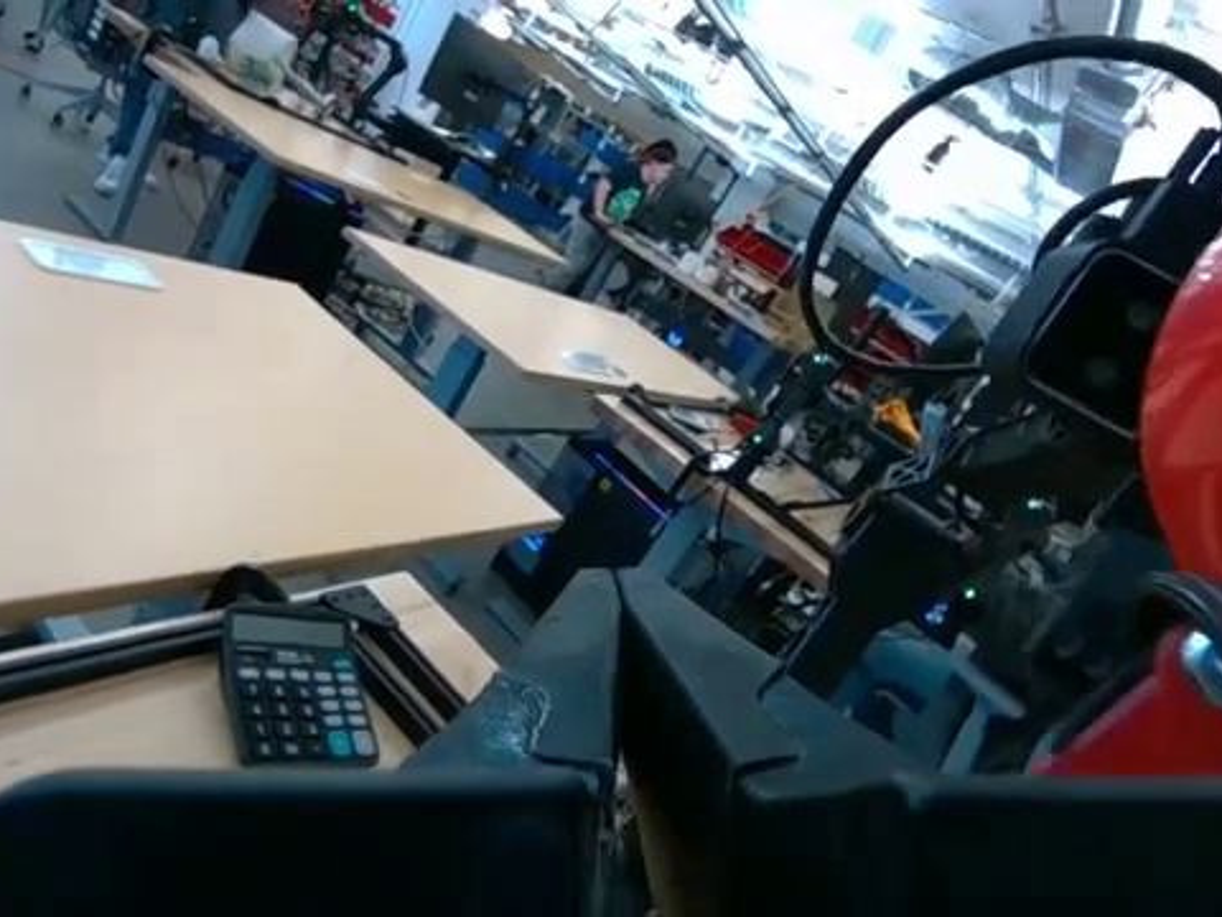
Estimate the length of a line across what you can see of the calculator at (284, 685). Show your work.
Physical span ≈ 11.8 cm
Edge pixels: (222, 685), (360, 685)
Span in the image = 360 - 222 = 138 px
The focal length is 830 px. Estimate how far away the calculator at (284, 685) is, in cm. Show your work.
Depth = focal length × physical span / span in the image = 830 × 11.8 / 138 = 71.0 cm
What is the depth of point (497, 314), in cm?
247.2
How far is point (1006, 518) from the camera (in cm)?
51.3
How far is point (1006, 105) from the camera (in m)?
4.704
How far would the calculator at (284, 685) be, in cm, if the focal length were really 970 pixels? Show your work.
Depth = focal length × physical span / span in the image = 970 × 11.8 / 138 = 82.9 cm
